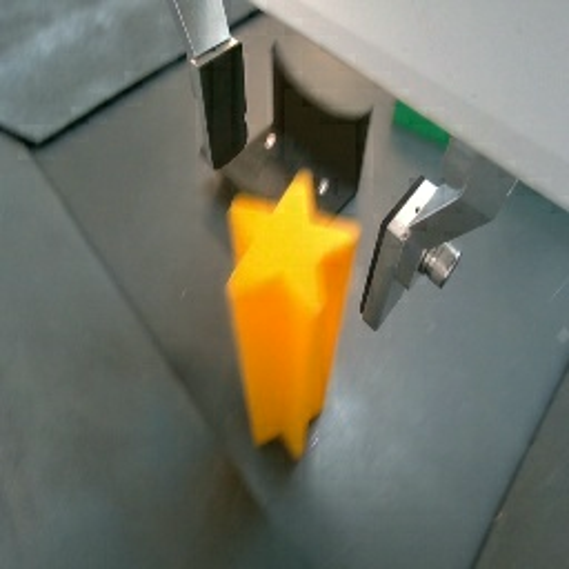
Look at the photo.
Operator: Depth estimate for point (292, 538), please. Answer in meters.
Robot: Roughly 0.223 m.
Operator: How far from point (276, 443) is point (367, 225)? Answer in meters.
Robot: Roughly 0.179 m.
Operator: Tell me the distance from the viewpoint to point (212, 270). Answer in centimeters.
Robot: Roughly 31.9 cm.
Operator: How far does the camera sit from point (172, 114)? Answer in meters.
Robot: Roughly 0.419 m.
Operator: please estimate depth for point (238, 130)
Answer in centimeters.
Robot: Roughly 14.9 cm.
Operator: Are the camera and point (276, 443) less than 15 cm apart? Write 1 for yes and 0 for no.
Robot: 0
